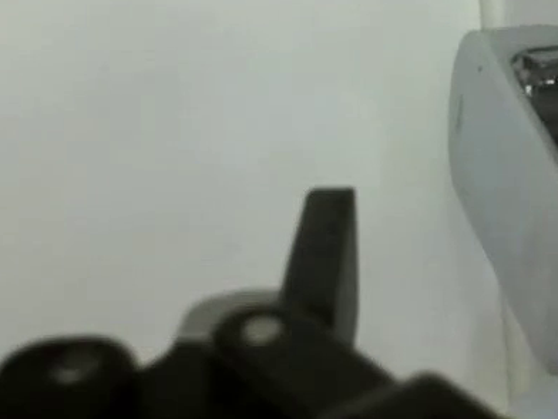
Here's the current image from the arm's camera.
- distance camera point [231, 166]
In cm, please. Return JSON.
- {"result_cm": 34.4}
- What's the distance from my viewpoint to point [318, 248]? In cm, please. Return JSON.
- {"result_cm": 13.8}
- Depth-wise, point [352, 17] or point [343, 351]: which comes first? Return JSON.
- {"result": "point [343, 351]"}
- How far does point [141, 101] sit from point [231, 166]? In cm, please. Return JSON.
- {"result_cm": 3.5}
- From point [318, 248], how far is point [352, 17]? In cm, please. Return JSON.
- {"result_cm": 22.6}
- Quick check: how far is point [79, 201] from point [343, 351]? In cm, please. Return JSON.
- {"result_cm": 23.2}
